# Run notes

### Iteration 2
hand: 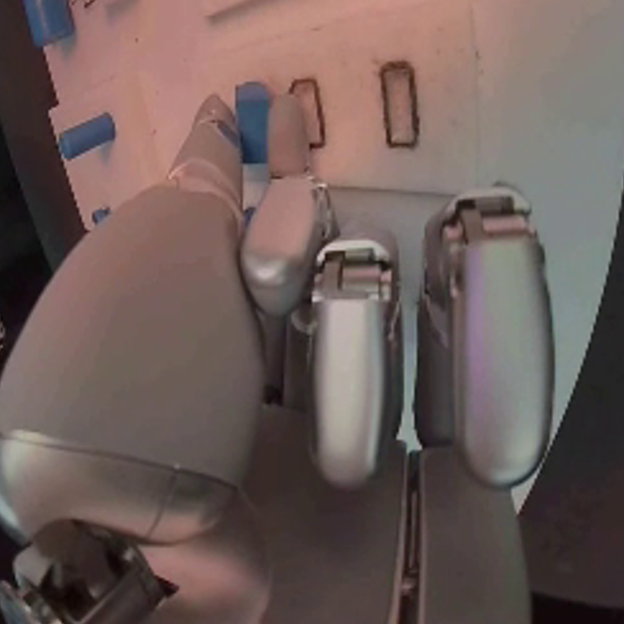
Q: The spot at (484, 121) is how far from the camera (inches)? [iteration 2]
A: 4.2
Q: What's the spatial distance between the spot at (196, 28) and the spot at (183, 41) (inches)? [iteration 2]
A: 0.5

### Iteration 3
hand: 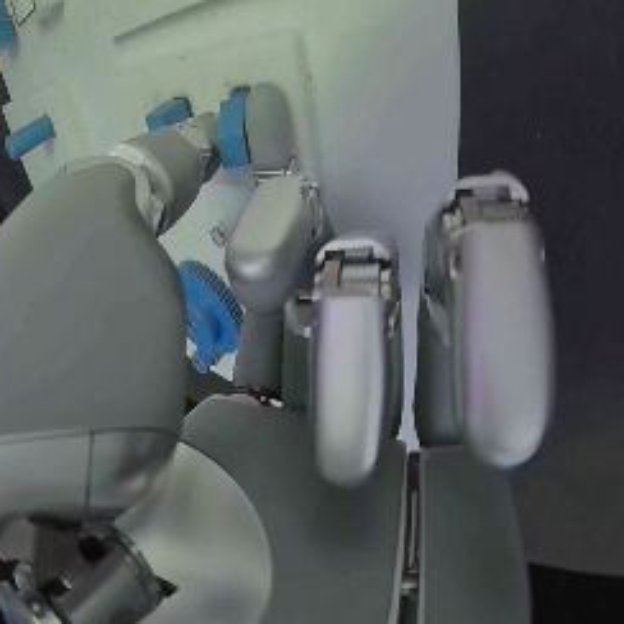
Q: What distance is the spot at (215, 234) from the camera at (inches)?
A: 6.5
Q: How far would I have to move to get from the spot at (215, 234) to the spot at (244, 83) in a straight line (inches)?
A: 2.6
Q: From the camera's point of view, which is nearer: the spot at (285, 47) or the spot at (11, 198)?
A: spot at (285, 47)
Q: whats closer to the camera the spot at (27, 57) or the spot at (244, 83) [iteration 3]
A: spot at (244, 83)
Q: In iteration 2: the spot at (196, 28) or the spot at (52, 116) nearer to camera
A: spot at (196, 28)
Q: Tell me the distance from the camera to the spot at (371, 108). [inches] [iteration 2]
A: 4.5
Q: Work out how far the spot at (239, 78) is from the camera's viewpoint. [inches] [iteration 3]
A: 4.6
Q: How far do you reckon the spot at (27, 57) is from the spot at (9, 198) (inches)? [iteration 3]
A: 13.9
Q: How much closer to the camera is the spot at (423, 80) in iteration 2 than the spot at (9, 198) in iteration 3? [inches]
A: 11.9
